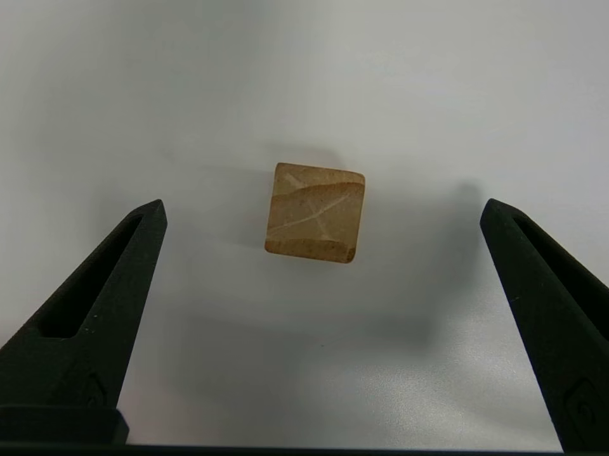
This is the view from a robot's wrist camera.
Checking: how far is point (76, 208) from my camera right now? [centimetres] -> 15 centimetres
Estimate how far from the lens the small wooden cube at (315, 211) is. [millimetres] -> 110 millimetres
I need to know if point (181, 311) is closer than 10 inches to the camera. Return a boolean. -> true
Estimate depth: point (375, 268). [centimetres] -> 14 centimetres
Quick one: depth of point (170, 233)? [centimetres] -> 15 centimetres
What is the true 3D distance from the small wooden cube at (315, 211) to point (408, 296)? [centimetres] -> 5 centimetres
